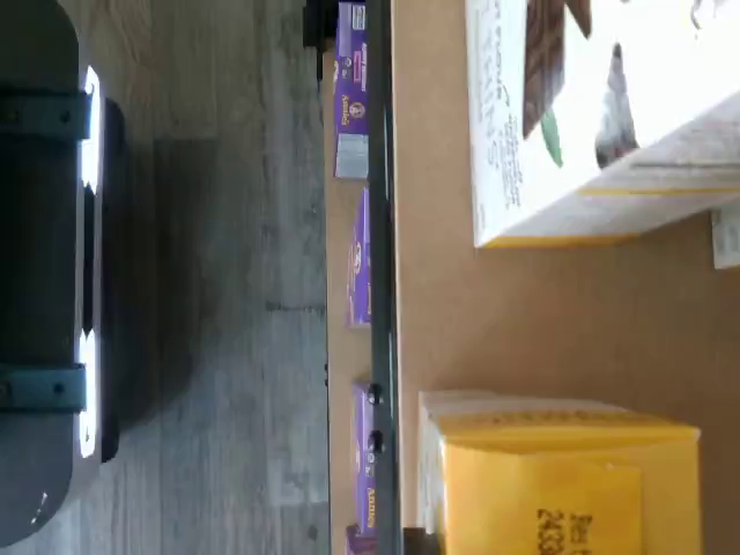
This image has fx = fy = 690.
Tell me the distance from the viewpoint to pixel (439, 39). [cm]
26.8
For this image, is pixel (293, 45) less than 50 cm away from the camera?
no
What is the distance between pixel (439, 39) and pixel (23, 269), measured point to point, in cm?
49.2
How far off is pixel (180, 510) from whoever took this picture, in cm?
93.5
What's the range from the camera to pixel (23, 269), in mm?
618
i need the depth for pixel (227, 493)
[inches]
37.2
